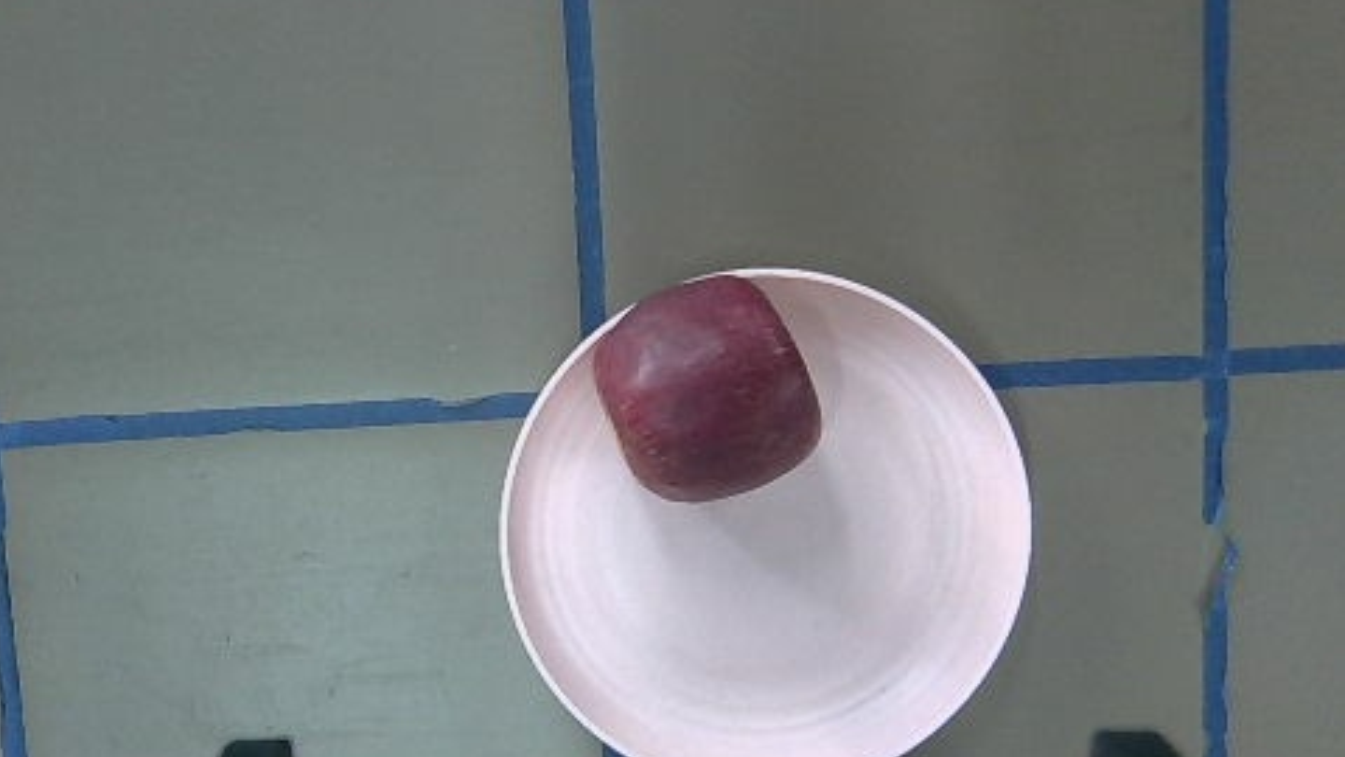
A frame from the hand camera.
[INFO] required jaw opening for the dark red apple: 6.4 centimeters
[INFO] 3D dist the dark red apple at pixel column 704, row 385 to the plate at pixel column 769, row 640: 13.3 centimeters
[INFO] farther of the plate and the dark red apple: the plate
